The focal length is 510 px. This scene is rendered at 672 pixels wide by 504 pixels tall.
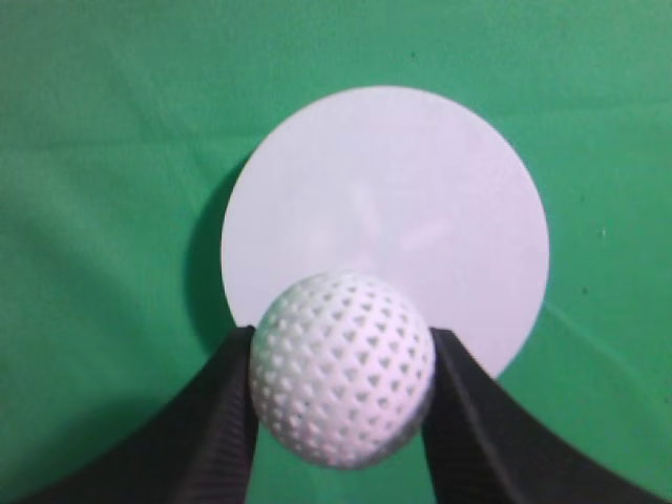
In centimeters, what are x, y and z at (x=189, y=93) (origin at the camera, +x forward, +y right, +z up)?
(21.5, -6.1, 5.8)

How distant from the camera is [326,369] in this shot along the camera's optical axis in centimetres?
9.4

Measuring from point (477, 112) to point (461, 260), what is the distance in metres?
0.057

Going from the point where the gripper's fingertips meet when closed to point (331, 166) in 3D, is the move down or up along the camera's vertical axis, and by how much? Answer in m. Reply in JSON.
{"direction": "up", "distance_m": 0.057}

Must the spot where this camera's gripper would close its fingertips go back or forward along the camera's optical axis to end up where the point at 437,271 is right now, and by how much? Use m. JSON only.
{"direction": "forward", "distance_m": 0.073}

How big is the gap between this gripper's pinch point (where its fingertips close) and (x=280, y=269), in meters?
0.081

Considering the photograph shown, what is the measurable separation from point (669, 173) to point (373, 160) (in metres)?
0.107

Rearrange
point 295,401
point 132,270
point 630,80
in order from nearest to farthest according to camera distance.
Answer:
1. point 295,401
2. point 630,80
3. point 132,270

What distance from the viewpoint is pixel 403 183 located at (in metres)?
0.194

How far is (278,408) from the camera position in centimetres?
9.7

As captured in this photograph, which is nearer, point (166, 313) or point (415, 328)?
point (415, 328)

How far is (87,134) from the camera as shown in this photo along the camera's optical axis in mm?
219

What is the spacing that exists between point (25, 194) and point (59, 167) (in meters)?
0.019

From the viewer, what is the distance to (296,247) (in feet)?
0.643

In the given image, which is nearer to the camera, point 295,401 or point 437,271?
point 295,401

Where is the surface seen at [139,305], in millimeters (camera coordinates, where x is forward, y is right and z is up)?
(214, -81, -29)

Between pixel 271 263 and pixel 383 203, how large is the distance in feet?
0.158

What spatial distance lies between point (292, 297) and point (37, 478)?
7.18 inches

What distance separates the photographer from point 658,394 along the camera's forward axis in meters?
0.187

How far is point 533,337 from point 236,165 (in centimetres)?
13.3

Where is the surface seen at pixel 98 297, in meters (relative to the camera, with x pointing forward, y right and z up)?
(0.216, -0.099, -0.026)

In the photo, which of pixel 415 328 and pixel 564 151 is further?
pixel 564 151

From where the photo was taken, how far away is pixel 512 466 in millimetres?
69

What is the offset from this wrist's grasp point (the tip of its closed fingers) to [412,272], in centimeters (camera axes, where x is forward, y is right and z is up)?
(7.4, 2.6, 1.7)

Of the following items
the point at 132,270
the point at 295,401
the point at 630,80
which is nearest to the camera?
the point at 295,401

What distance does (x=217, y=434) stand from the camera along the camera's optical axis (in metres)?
0.076

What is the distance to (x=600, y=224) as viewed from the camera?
19.2 centimetres
